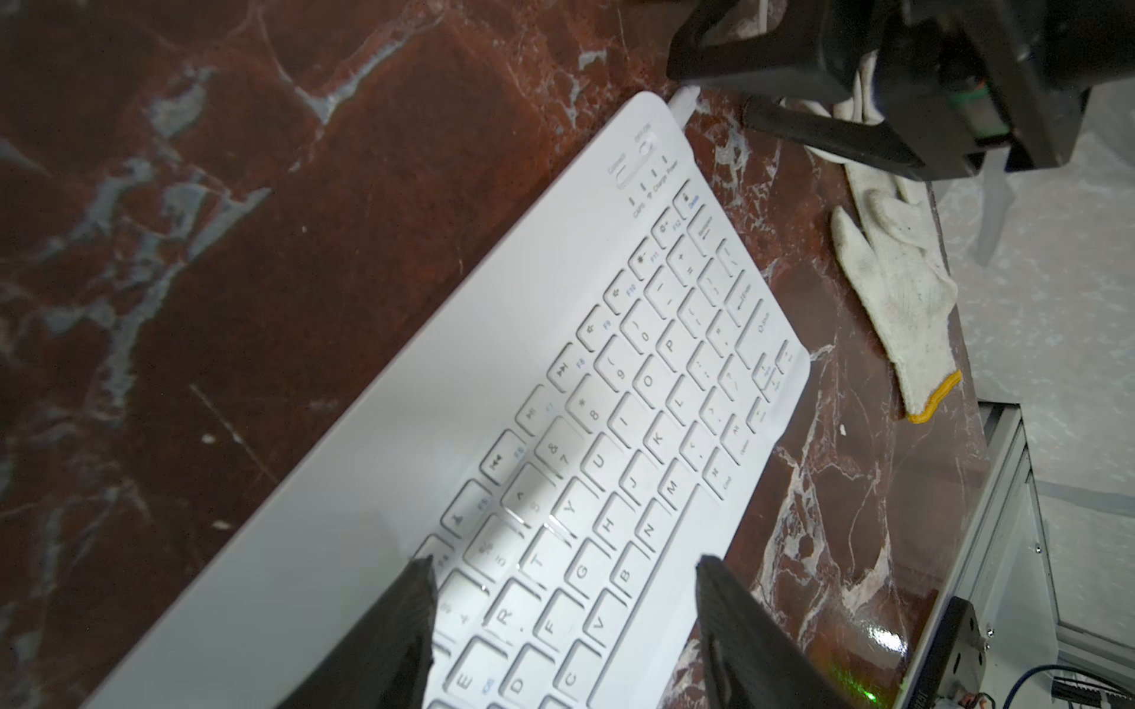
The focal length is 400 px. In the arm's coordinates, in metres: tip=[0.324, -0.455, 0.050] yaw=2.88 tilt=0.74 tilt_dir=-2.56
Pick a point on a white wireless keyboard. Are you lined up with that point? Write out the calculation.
White wireless keyboard: at (553, 449)
Spot straight below the gripper: (511, 533)
Offset right in the picture ~ 0.015 m
Offset up in the picture ~ 0.023 m
Picture right, in the arm's axes = (cos(yaw), sin(yaw)) = (cos(2.88), sin(2.88)) = (-0.966, 0.259)
Picture up, in the arm's axes = (-sin(yaw), cos(yaw)) = (-0.259, -0.966)
Move = offset right * picture right + offset up * picture up = 0.015 * (-0.966, 0.259) + 0.023 * (-0.259, -0.966) = (-0.020, -0.018) m
Target = tip + move = (0.324, -0.455) + (-0.020, -0.018) = (0.304, -0.473) m
Length of the move = sqrt((-0.020)**2 + (-0.018)**2) = 0.027 m
Lined up (within 0.02 m)? 0.027 >= 0.02, so no
